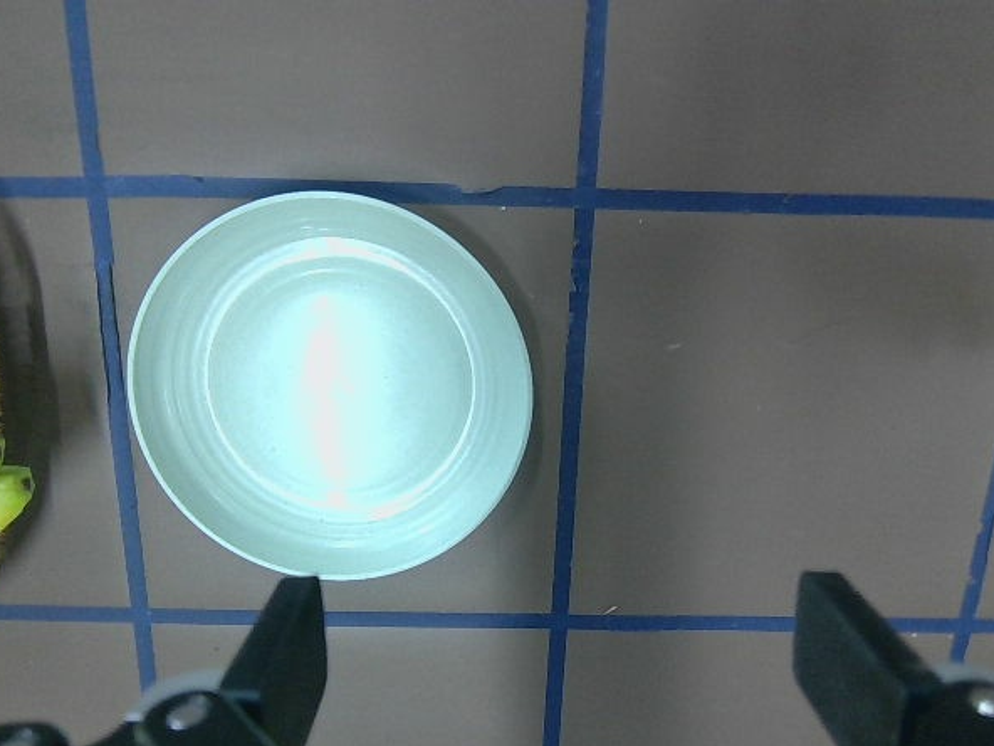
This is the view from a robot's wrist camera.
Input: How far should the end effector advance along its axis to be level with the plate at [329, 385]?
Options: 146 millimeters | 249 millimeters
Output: 249 millimeters
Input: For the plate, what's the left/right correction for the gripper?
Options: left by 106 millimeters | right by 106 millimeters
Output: left by 106 millimeters
